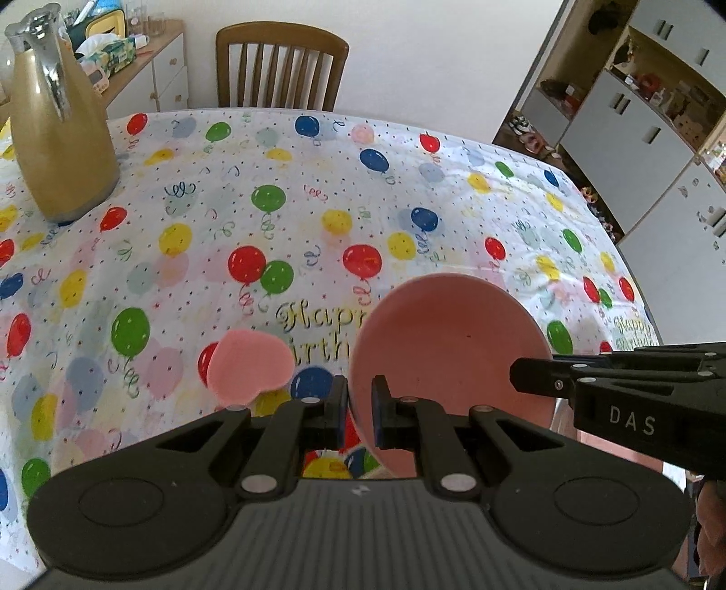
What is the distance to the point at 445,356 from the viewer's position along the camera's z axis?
189mm

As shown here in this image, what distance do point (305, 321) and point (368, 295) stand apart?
0.07 meters

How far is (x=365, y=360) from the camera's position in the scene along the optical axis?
0.545 ft

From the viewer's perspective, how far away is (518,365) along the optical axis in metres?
0.17

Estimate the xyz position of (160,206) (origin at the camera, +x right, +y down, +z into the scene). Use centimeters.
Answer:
(-24.8, -12.0, 36.0)

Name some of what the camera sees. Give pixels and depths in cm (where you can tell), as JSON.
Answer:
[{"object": "wooden chair", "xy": [282, 68], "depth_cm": 95.0}, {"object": "balloon-print tablecloth", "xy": [318, 191], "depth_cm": 42.6}, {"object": "pink bowl", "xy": [449, 345], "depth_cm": 18.9}, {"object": "pink heart-shaped plate", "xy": [250, 368], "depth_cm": 27.6}, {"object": "tall yellow jug", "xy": [59, 136]}]

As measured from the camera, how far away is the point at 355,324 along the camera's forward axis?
33.9cm

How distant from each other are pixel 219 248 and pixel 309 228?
10.7cm

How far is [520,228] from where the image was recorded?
48.8cm

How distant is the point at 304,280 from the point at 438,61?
1.13 m

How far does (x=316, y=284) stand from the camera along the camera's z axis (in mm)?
352

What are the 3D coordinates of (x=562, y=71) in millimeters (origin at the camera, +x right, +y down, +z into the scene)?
(1811, -2057, 2090)

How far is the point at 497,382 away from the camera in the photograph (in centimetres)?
18.2

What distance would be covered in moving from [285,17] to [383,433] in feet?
4.01

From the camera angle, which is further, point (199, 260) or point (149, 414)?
point (199, 260)

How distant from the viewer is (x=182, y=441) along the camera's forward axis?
74 millimetres

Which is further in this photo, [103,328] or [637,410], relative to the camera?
[103,328]

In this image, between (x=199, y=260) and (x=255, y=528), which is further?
(x=199, y=260)
